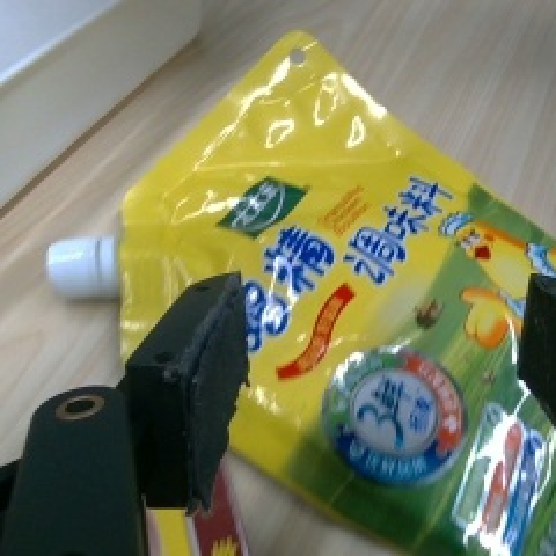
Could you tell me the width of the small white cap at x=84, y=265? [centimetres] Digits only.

2.0

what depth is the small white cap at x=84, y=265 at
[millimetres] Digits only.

161

